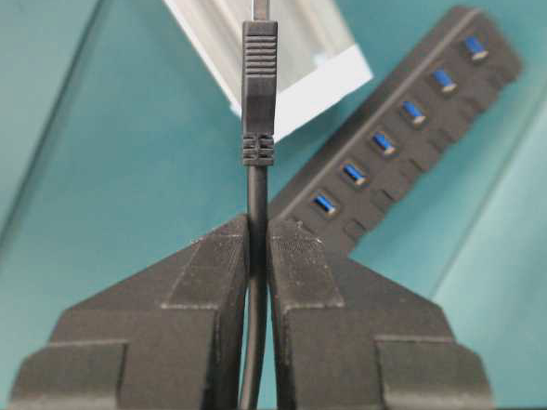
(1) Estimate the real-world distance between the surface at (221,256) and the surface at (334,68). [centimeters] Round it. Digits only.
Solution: 18
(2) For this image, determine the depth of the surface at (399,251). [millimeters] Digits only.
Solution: 349
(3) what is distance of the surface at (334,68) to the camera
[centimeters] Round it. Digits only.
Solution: 28
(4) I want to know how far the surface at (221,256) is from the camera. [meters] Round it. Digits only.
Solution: 0.12
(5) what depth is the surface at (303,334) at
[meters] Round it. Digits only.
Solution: 0.08
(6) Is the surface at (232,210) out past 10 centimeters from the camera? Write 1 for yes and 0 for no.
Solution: 1
